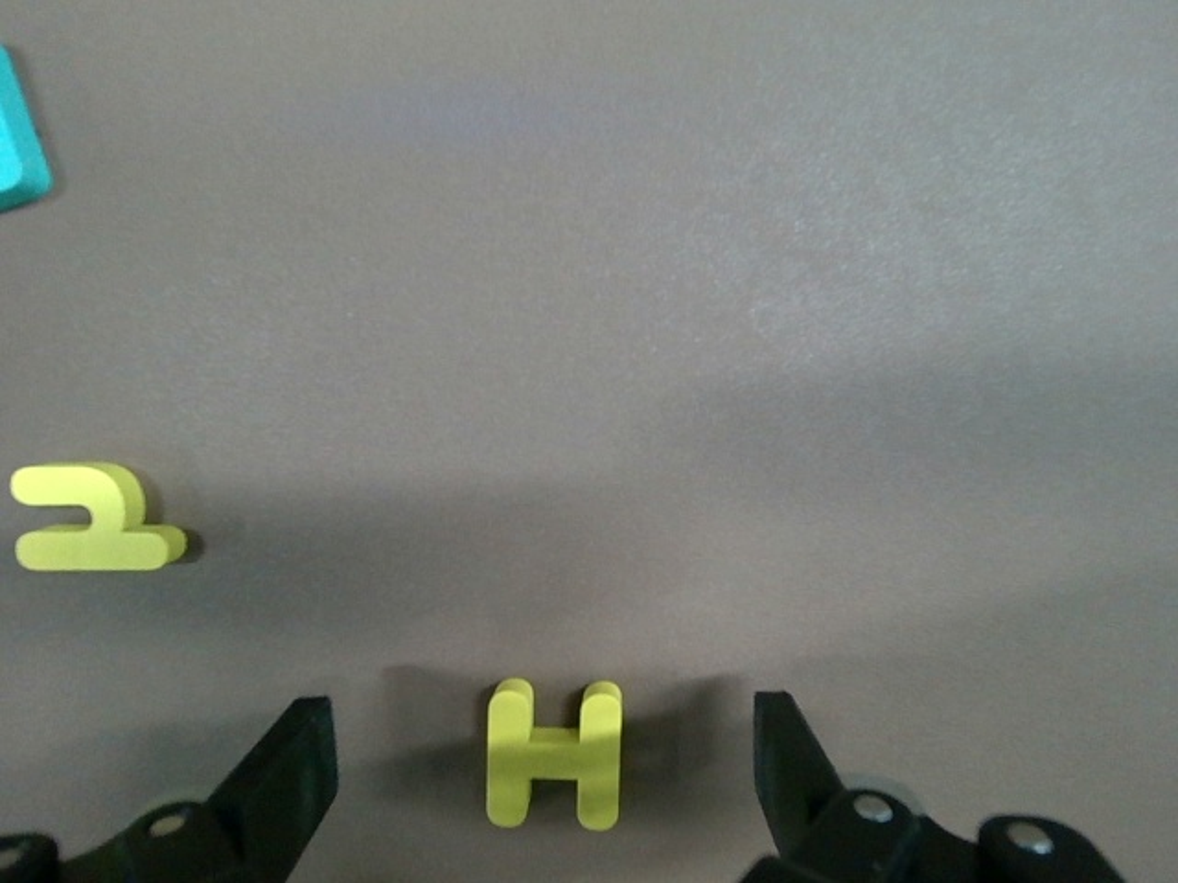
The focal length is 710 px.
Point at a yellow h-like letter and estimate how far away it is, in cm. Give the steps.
Position in the image: (525, 753)
Endpoints: (489, 753), (620, 756)
Size in pixels = sqrt((620 - 489)^2 + (756 - 753)^2) = 131 px
True size: about 2.9 cm
Depth = focal length * true size / size in pixels = 710 * 2.9 / 131 = 15.7 cm
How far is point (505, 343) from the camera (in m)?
0.159
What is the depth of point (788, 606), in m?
0.163
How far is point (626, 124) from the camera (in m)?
0.155
